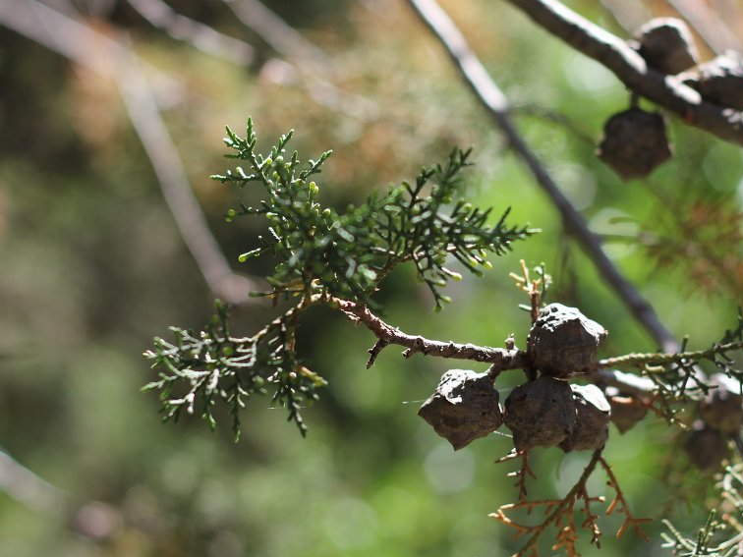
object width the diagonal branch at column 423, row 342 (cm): 0.4
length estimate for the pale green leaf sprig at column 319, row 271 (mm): 98
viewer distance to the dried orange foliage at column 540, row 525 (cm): 39.1
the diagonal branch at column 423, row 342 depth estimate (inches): 14.9
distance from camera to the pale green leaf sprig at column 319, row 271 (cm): 36.3
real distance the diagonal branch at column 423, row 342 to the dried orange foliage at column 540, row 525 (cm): 5.9
